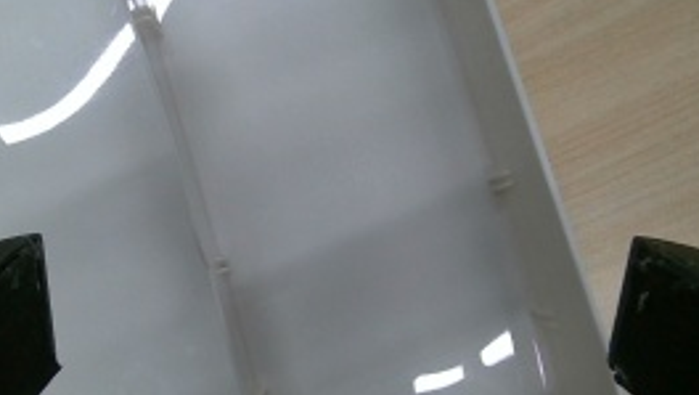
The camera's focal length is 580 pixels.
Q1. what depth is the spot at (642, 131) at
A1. 17.4 cm

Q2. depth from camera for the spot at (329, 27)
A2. 17.1 cm

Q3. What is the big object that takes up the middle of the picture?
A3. It looks like a shiny, pale grey plastic tray with a divider running through it.

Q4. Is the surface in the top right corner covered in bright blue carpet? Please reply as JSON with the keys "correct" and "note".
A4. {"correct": false, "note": "The surface in the top right corner is light brown with a wood grain look, not blue carpet."}

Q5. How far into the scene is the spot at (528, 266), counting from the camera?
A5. 16.8 cm

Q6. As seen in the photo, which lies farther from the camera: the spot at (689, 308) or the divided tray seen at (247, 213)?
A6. The divided tray seen at (247, 213)

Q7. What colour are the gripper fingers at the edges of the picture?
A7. Black

